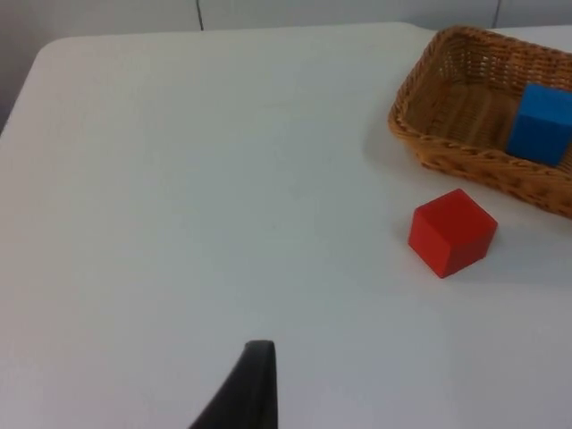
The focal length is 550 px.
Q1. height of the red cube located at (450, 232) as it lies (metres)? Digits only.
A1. 0.048

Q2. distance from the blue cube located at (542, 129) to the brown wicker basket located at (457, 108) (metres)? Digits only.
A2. 0.112

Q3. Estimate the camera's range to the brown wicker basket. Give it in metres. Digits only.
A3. 0.605

